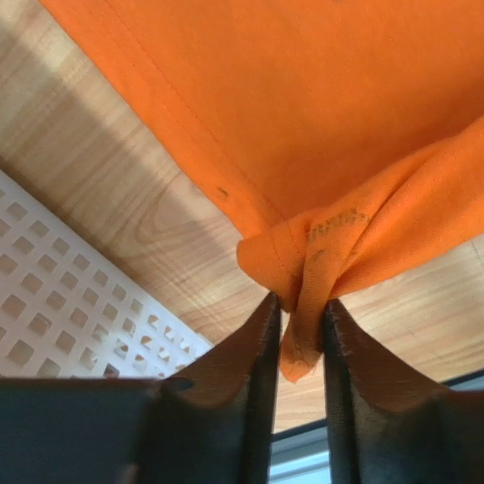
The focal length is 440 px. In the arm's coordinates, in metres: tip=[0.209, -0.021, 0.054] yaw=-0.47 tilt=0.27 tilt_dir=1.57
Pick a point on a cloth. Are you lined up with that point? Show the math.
Cloth: at (374, 123)
Going straight down, the gripper lands at: (301, 302)
Offset right in the picture: about 0.020 m
Offset up in the picture: about 0.047 m
Picture right, in the arm's axes = (cos(yaw), sin(yaw)) = (cos(-0.47), sin(-0.47)) = (0.892, -0.453)
Picture up, in the arm's axes = (-sin(yaw), cos(yaw)) = (0.453, 0.892)
Move = offset right * picture right + offset up * picture up = 0.020 * (0.892, -0.453) + 0.047 * (0.453, 0.892) = (0.039, 0.033) m
New position = tip + move = (0.209, -0.021) + (0.039, 0.033) = (0.248, 0.012) m
Distance to move = sqrt(0.039^2 + 0.033^2) = 0.051 m
Lined up (within 0.02 m)? 0.051 >= 0.02, so no
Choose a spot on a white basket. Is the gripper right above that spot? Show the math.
White basket: at (0, 301)
Going straight down, the gripper lands at: (301, 302)
Offset right in the picture: about -0.098 m
Offset up in the picture: about 0.004 m
Picture right, in the arm's axes = (cos(yaw), sin(yaw)) = (cos(-0.47), sin(-0.47)) = (0.892, -0.453)
Picture up, in the arm's axes = (-sin(yaw), cos(yaw)) = (0.453, 0.892)
Move = offset right * picture right + offset up * picture up = -0.098 * (0.892, -0.453) + 0.004 * (0.453, 0.892) = (-0.086, 0.048) m
New position = tip + move = (0.209, -0.021) + (-0.086, 0.048) = (0.123, 0.027) m
Distance to move = sqrt((-0.086)^2 + 0.048^2) = 0.098 m
Lined up (within 0.02 m)? 0.098 >= 0.02, so no
